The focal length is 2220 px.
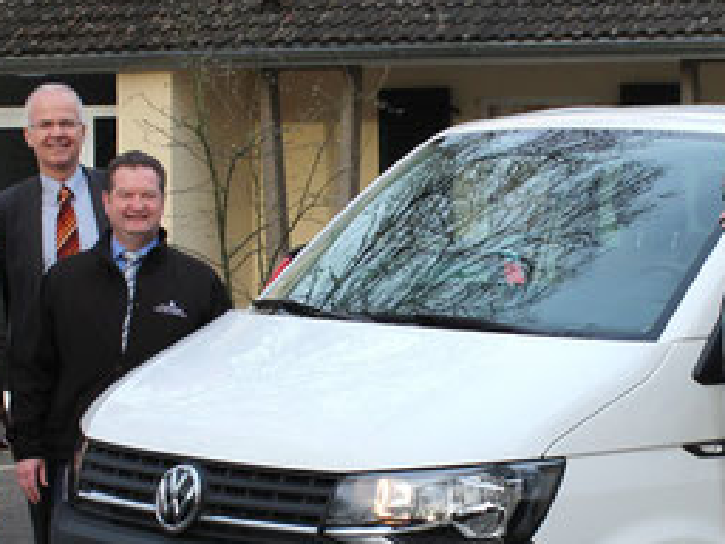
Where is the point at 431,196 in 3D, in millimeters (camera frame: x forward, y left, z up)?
(6750, -211, 228)

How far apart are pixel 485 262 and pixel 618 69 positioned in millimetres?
14538

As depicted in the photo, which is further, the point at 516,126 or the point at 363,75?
the point at 363,75

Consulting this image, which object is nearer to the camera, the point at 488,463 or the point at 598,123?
the point at 488,463

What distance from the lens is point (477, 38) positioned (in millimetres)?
18888

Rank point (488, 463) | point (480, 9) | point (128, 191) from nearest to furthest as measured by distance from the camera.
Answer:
point (488, 463) < point (128, 191) < point (480, 9)

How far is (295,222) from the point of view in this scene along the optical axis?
20.7 metres

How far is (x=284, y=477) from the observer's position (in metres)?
5.41

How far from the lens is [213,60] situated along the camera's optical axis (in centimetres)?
1935

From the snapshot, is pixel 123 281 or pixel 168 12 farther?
pixel 168 12

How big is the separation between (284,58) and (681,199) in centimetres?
1323

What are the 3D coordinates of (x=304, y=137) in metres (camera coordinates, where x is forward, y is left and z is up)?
(21.31, 0.55, 1.29)

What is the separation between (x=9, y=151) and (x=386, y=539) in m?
16.6

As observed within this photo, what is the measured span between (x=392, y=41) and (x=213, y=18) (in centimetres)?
176

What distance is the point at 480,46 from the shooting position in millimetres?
18822

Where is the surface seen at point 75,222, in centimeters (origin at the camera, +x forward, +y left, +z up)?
(738, 95, 16)

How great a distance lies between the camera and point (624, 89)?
20.8m

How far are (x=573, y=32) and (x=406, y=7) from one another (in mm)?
1644

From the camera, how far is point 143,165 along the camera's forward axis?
684cm

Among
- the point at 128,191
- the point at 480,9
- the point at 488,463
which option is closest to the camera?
the point at 488,463

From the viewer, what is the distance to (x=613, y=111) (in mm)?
6877

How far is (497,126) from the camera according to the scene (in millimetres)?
7048

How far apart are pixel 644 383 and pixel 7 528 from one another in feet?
24.1
